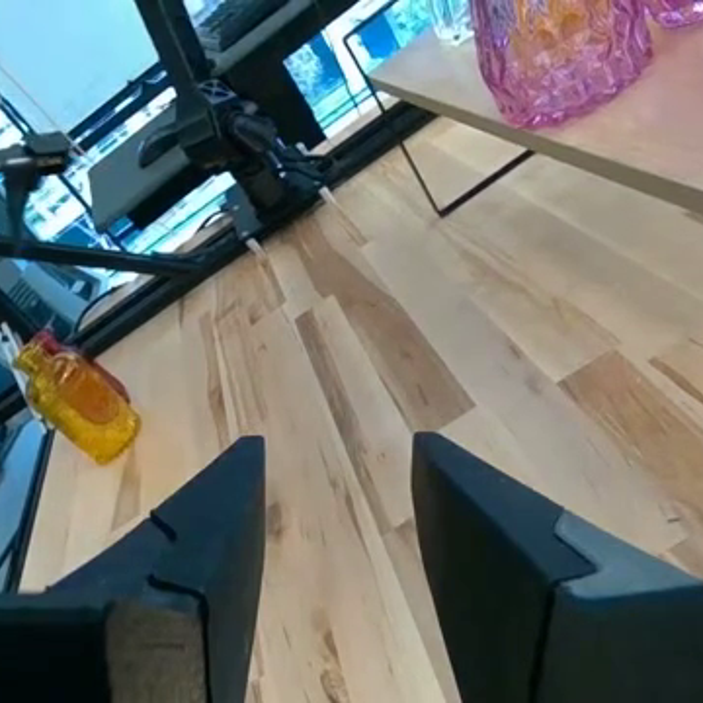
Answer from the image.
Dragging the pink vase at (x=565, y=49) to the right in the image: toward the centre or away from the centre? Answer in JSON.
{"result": "away from the centre"}

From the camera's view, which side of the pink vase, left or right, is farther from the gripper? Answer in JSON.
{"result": "right"}

